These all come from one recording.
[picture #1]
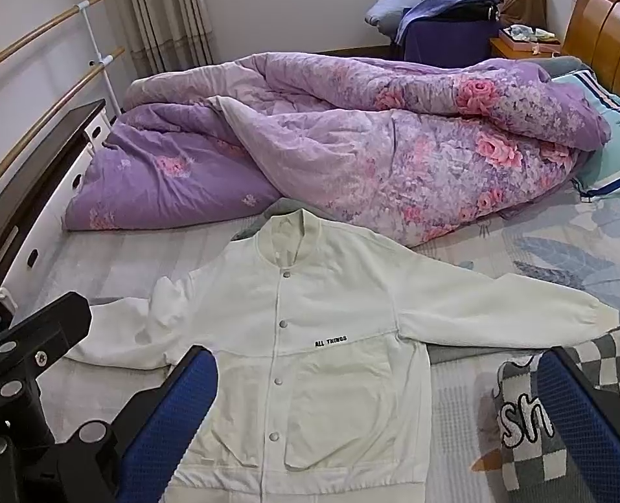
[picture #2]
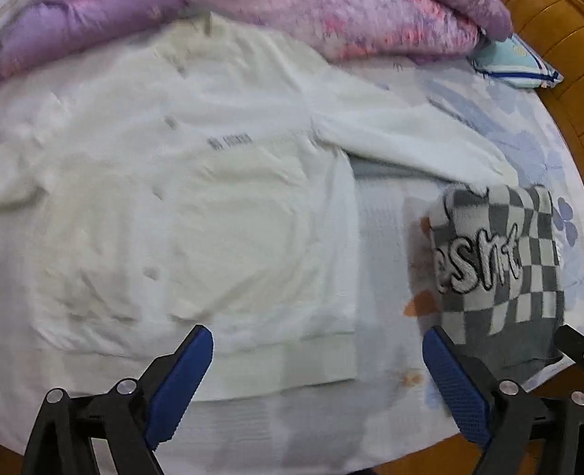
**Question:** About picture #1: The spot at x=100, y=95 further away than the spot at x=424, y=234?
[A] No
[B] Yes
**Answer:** [B]

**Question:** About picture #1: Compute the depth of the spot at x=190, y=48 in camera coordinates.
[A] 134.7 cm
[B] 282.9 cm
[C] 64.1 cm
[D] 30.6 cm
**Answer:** [B]

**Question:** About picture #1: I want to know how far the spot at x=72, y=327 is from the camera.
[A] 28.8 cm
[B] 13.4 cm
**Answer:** [B]

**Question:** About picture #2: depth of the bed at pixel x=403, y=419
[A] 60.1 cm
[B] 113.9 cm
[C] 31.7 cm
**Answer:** [C]

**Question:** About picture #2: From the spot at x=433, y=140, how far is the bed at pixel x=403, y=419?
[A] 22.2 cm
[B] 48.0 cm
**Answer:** [B]

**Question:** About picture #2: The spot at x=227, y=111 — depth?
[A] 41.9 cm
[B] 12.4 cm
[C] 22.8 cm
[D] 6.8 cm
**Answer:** [A]

